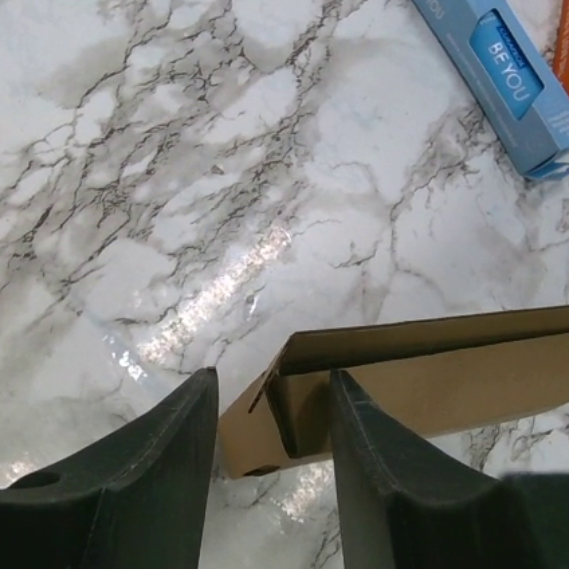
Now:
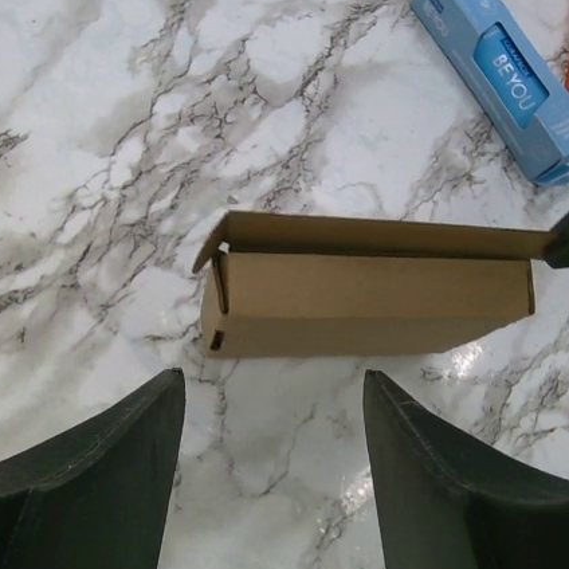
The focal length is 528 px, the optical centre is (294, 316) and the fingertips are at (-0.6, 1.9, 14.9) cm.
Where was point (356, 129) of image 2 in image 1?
[349, 106]
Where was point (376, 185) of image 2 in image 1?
[371, 167]
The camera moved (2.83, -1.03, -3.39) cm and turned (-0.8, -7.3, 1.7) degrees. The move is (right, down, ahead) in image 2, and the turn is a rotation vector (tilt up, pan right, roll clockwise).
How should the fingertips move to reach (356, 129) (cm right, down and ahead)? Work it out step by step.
Match in image 1: (349, 106)
Lens distortion: small
With the camera's turn undone = (349, 106) rotated by (0.8, 7.3, -1.7) degrees = (412, 90)
Disparity in x = 412 − 356 = 56 px
Pixels from centre = 412 − 294 = 118 px
Depth = (focal length × move right − pixels from centre × move ahead) ÷ disparity = (528 × 2.83 − 118 × (-3.39)) ÷ 56 = (1494.24 − (-400.02)) ÷ 56 = 1894.26 ÷ 56 = 33.8 cm
Right of the camera = (x − centre x) × depth ÷ focal length = (356 − 294) × 33.8 ÷ 528 = 4.0 cm
Down from the camera = (y − centre y) × depth ÷ focal length = (129 − 316) × 33.8 ÷ 528 = -12.0 cm
Offset = (right, down, depth) − fingertips = (4.0, -12.0, 33.8) − (-0.6, 1.9, 14.9) = (4.6, -13.9, 18.9) cm
If I closed now, would that point be between the fingertips? no
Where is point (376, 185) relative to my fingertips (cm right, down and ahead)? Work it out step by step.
Match in image 1: (371, 167)
Lens distortion: small
With the camera's turn undone = (371, 167) rotated by (0.8, 7.3, -1.7) degrees = (437, 152)
Disparity in x = 437 − 376 = 61 px
Pixels from centre = 437 − 294 = 143 px
Depth = (focal length × move right − pixels from centre × move ahead) ÷ disparity = (528 × 2.83 − 143 × (-3.39)) ÷ 61 = (1494.24 − (-484.77)) ÷ 61 = 1979.01 ÷ 61 = 32.4 cm
Right of the camera = (x − centre x) × depth ÷ focal length = (376 − 294) × 32.4 ÷ 528 = 5.0 cm
Down from the camera = (y − centre y) × depth ÷ focal length = (185 − 316) × 32.4 ÷ 528 = -8.0 cm
Offset = (right, down, depth) − fingertips = (5.0, -8.0, 32.4) − (-0.6, 1.9, 14.9) = (5.6, -9.9, 17.5) cm
If I closed now, would that point be between the fingertips? no
